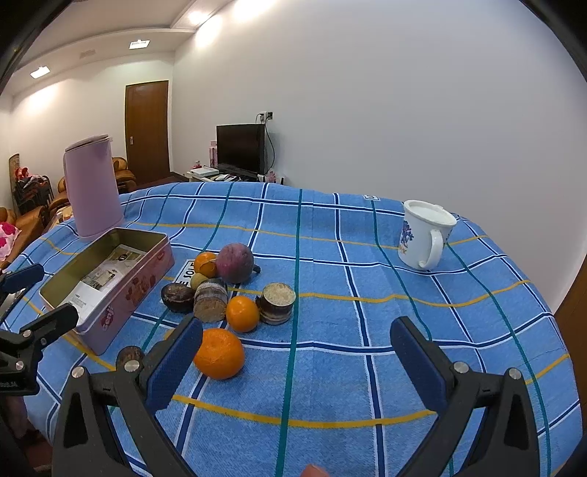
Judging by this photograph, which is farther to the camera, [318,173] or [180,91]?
[180,91]

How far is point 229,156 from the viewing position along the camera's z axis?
6.655 ft

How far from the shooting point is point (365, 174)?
133.5 centimetres

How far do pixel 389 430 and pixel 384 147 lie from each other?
138.1 centimetres

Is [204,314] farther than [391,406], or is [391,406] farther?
[204,314]

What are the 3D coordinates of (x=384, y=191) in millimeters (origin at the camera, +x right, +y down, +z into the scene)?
(548, -382, 1288)

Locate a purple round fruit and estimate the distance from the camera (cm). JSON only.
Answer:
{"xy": [235, 263], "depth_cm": 26.8}

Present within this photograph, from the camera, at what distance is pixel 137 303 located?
0.230m

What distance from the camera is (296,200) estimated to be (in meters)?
0.450

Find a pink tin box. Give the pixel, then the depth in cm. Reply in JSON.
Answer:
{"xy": [110, 279], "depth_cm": 26.2}

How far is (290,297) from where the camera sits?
234 millimetres

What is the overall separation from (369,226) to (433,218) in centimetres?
14.3

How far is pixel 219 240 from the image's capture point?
0.382 metres

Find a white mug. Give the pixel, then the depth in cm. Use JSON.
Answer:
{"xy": [425, 235], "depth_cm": 31.1}

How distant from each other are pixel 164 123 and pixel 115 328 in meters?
4.578

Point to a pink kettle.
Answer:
(93, 185)

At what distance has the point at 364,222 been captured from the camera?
429 mm

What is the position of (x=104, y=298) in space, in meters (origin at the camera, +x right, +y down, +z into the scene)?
(-0.208, 0.050, 0.175)

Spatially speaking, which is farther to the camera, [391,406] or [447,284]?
[447,284]

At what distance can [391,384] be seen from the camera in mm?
173

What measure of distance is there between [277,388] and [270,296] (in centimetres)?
9.4
